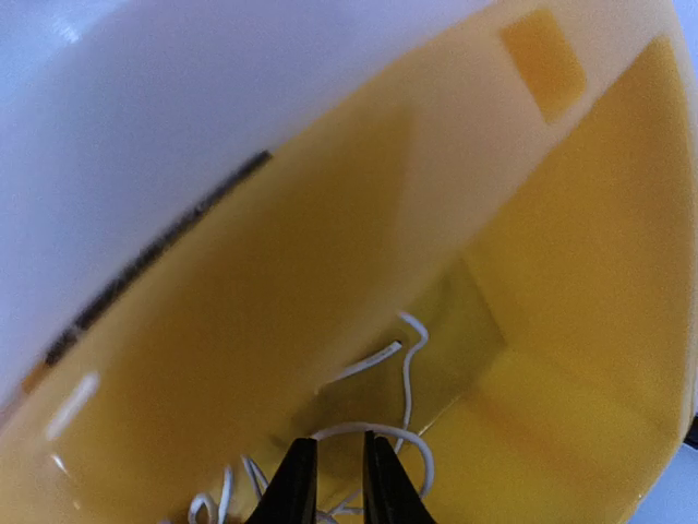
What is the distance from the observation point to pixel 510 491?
88 millimetres

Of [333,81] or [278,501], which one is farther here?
[333,81]

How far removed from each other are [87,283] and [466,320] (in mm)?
114

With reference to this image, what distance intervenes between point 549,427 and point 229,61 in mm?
137

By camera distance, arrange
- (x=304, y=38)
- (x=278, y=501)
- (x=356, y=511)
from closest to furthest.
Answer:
(x=278, y=501)
(x=304, y=38)
(x=356, y=511)

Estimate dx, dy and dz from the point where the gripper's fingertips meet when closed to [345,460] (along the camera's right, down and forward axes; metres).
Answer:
(0.002, 0.015, 0.022)

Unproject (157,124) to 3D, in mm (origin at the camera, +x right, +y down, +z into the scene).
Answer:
(-43, -33, 77)

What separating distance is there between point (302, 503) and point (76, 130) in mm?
98

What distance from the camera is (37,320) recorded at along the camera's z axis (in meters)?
0.075

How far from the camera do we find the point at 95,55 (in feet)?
0.221

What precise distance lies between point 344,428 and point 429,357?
36 millimetres

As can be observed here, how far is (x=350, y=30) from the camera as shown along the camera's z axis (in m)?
0.088

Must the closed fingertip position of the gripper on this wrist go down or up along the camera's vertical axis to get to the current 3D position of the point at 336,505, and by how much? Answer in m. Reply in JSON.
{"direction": "down", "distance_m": 0.038}

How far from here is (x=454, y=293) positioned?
11.6 centimetres

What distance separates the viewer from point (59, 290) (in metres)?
0.076

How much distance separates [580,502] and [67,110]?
165mm

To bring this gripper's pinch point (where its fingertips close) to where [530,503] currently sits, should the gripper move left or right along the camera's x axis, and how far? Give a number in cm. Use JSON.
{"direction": "right", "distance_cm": 5.4}

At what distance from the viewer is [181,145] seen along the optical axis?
0.265 feet

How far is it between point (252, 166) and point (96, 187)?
0.039 m

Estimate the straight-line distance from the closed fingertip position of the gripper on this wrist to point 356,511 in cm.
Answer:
4.7

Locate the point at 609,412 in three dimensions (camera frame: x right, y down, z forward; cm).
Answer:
(7.9, 4.3, 8.3)

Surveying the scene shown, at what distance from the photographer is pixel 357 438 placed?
0.377 ft

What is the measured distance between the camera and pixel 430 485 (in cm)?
10.5

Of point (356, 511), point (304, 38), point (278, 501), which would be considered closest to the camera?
point (278, 501)

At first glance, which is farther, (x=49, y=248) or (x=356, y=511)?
(x=356, y=511)

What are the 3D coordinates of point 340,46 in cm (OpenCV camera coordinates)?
(0.1, -5.8, 8.8)
